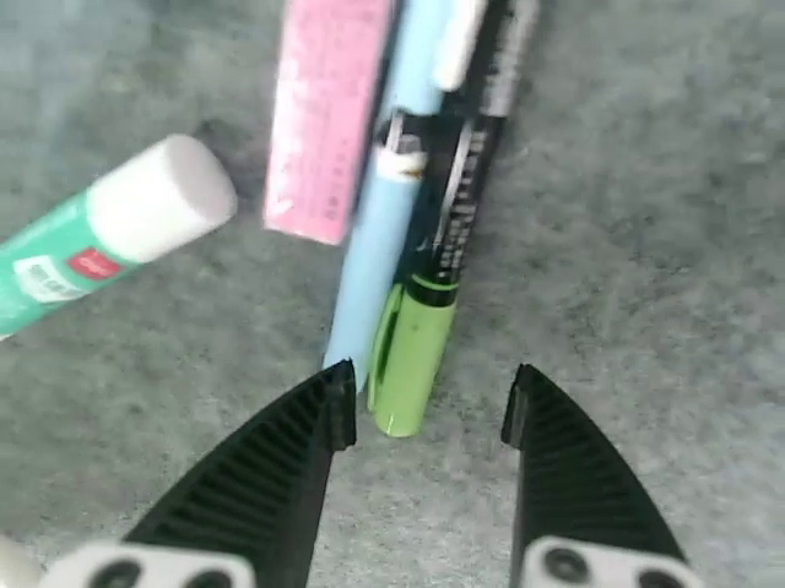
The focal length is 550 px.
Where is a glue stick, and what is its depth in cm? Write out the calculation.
Position in the image: (112, 234)
Endpoints: (79, 193), (123, 275)
Apparent span = sqrt((123 - 79)^2 + (275 - 193)^2) = 93 px
True span ≈ 1.9 cm
Depth = focal length * true span / apparent span = 550 * 1.9 / 93 = 11.2 cm
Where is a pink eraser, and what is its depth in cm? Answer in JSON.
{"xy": [321, 116], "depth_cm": 10.1}
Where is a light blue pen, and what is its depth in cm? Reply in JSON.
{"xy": [382, 234], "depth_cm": 11.4}
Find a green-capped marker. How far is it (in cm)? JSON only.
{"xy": [423, 308], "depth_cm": 12.1}
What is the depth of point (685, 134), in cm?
10.8
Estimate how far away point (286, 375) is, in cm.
15.0
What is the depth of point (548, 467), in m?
0.096
